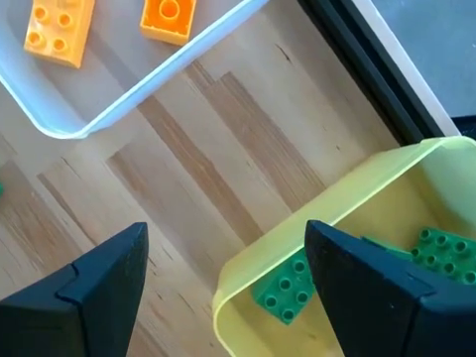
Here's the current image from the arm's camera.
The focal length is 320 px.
Report the horizontal and vertical correction that brings the gripper in line with the bright green block at (474,263). Report lengths in inches. Answer in a sentence.
Answer:
The horizontal and vertical correction to target the bright green block at (474,263) is 6.4 inches right and 2.5 inches down.
Lining up with the yellow-orange block at (59,16) — what's the left/right and up/down move for the gripper (inches)? Answer in a sentence.
Answer:
Aligning the claw with the yellow-orange block at (59,16) in the end effector's frame takes 4.0 inches left and 3.2 inches up.
Estimate the camera's range to the yellow-orange block at (59,16). Report lengths in inches. Answer in a sentence.
Answer:
The z-distance from the camera to the yellow-orange block at (59,16) is 8.1 inches.
If we only count the gripper's forward direction, how far is the bright green block at (474,263) from the fingertips (inches)? Answer in a sentence.
Answer:
The forward distance from the fingertips along the tool axis to the bright green block at (474,263) is 2.9 inches.
